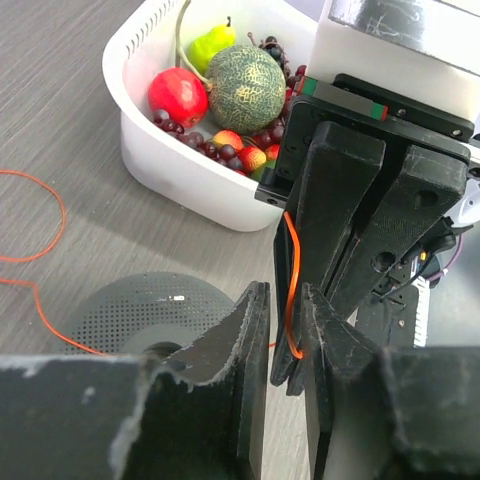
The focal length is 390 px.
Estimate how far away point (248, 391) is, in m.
0.074
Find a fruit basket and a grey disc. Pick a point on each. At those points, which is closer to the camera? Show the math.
Fruit basket: pixel (139, 50), depth ≈ 44.6 cm
Grey disc: pixel (144, 310), depth ≈ 38.5 cm
Compare the depths: 38.5 < 44.6
Closer: grey disc
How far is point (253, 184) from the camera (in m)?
0.415
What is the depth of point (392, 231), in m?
0.140
